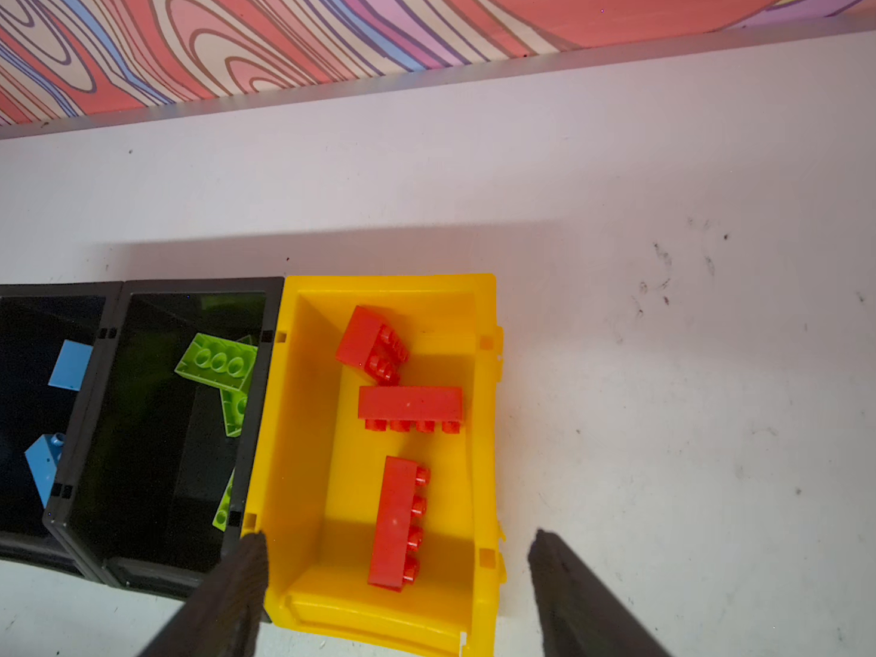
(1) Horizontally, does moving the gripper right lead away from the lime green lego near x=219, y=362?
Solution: Yes.
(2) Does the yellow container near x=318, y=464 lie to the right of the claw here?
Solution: No.
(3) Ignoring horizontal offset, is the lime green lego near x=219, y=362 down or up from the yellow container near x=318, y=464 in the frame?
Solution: up
